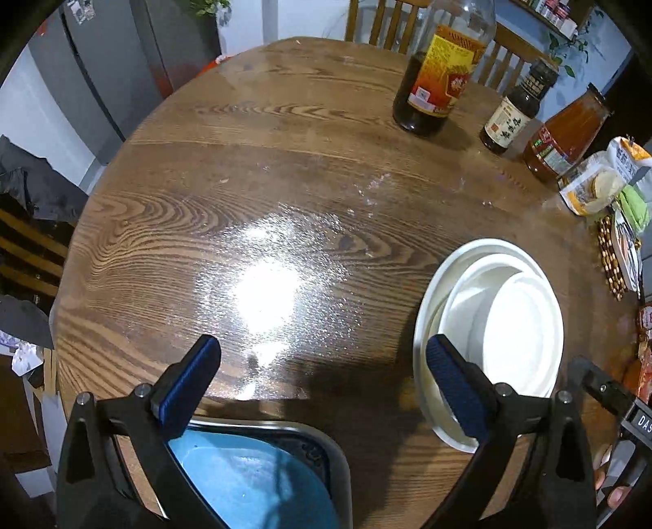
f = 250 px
Compare the point at 441,291 with the point at 332,92: which one is closer to the camera?
the point at 441,291

Compare the point at 326,144 with the point at 459,349: which one is closer to the camera?
the point at 459,349

Compare the point at 194,372 with the point at 175,344: which one is closer to the camera?
the point at 194,372

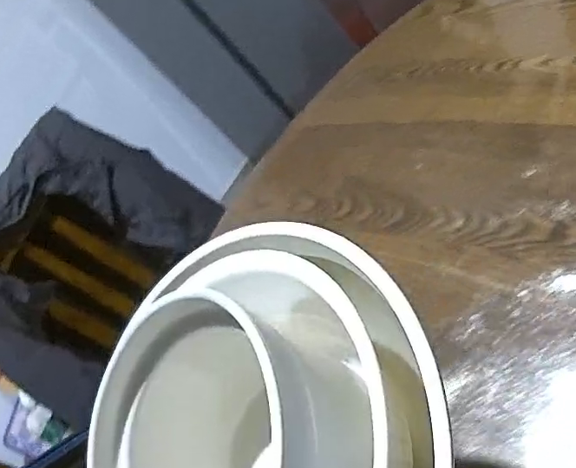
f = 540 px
Compare the point at 101,92 with the point at 393,15: which one is closer to the camera?
the point at 393,15

Compare the point at 349,324 with the point at 212,371: which one is closer to the camera?
the point at 349,324

Compare the point at 69,304 with the point at 45,42: which one is closer to the camera?
the point at 69,304

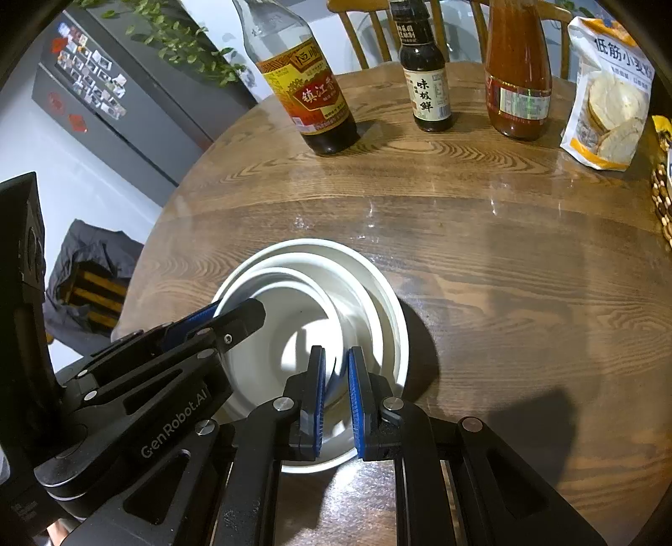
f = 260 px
Compare the point at 150,217 with the point at 497,420: which one is closer to the camera?
the point at 497,420

Compare the point at 336,195 with the point at 200,380: which one is closer to the camera?
the point at 200,380

Compare the point at 381,101 with the point at 360,266: which one is closer to the camera?
the point at 360,266

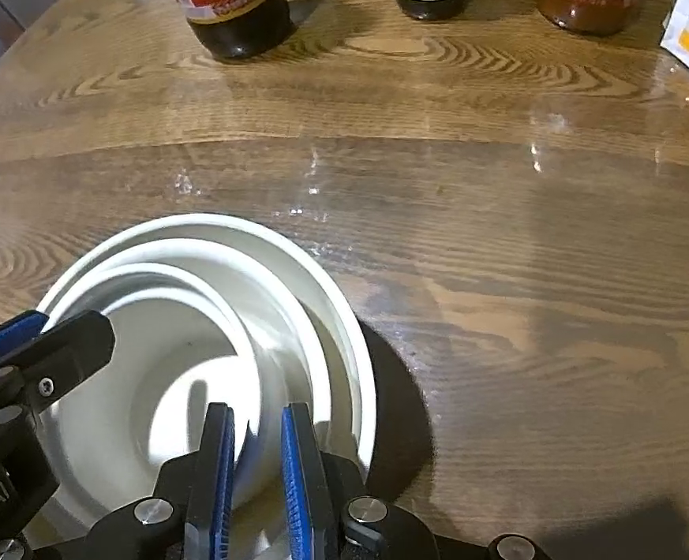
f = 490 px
Compare the point at 634,102 with the point at 457,349: which one is closer to the camera?
the point at 457,349

Compare the point at 321,127 with the point at 556,539: which one is closer to the camera?
the point at 556,539

Compare the point at 497,76 with the point at 188,248: which one is closer to the camera?
the point at 188,248

